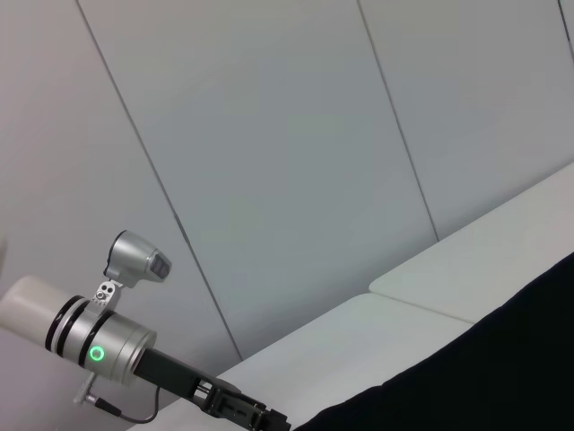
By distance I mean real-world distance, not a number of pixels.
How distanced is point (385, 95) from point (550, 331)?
0.470 m

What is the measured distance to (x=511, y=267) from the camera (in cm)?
73.1

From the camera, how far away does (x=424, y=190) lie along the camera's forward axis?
0.931 meters

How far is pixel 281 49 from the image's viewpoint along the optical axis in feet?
2.696

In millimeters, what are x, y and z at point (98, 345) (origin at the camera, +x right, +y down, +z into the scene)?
(-174, 115, 490)

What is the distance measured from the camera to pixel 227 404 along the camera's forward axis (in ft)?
1.659

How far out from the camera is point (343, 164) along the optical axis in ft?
2.875

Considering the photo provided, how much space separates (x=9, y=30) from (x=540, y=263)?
74.5cm

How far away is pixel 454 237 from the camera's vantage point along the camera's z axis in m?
0.913

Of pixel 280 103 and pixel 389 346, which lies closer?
pixel 389 346

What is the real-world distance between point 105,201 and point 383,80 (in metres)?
0.470

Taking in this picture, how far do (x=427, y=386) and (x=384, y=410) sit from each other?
51mm

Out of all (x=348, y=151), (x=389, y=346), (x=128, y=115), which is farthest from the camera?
(x=348, y=151)

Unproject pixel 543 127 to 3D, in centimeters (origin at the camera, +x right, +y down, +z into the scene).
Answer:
(45.7, -16.2, 99.7)

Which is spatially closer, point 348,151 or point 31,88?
point 31,88

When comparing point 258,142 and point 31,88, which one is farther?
point 258,142

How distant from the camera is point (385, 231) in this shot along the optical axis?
3.001 feet

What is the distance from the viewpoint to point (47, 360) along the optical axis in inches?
29.67

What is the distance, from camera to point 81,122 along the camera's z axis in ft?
2.436

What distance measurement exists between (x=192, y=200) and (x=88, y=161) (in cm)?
15.2

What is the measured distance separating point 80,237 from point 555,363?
0.603m

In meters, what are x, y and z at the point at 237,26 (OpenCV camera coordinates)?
(-0.080, -0.278, 0.796)

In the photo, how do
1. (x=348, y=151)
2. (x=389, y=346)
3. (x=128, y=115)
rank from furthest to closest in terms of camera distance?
(x=348, y=151)
(x=128, y=115)
(x=389, y=346)
